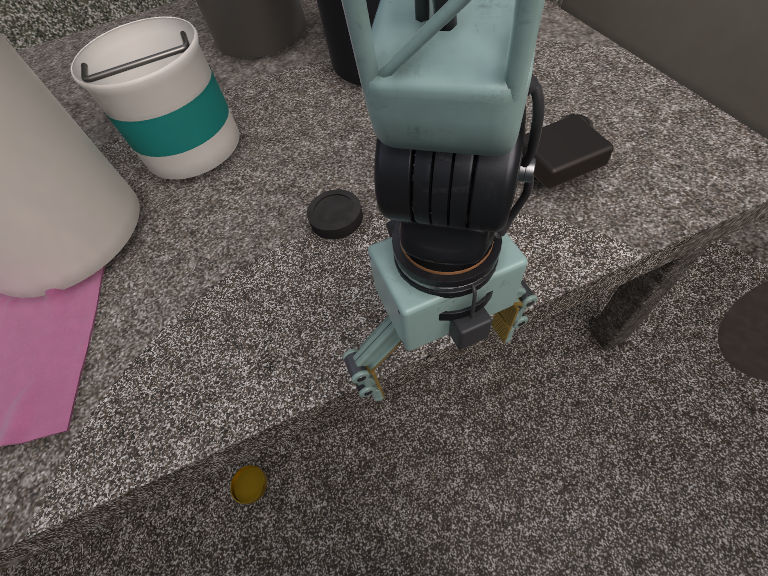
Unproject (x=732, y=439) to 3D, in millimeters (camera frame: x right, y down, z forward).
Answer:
(1062, 462, 1264)

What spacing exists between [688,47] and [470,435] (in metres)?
2.197

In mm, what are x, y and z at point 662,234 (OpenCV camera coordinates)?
(498, -96, 741)

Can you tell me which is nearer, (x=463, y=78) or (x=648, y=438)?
(x=463, y=78)

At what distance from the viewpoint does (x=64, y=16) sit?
1.777 metres

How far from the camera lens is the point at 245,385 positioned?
0.677 meters

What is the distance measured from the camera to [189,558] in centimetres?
125.9

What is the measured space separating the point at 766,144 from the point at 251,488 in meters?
1.567

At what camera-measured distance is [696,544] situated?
1.138 m

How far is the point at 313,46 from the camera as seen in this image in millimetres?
1234

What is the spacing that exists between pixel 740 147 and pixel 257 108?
1098 millimetres

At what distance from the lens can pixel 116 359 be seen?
2.400 feet

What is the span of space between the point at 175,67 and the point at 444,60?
80.8cm

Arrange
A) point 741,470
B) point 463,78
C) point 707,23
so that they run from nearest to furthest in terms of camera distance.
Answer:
1. point 463,78
2. point 741,470
3. point 707,23

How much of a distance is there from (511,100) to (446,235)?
133mm

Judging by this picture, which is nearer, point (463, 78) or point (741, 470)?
point (463, 78)

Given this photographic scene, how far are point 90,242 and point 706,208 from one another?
3.794 ft

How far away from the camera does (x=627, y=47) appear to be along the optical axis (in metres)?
2.373

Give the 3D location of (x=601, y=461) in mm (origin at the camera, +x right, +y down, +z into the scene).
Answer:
(668, 533, 1273)

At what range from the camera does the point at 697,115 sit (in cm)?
89.3

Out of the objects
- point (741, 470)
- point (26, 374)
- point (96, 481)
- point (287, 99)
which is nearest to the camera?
point (96, 481)

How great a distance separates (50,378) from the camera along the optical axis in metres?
0.722

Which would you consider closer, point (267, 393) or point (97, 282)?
point (267, 393)
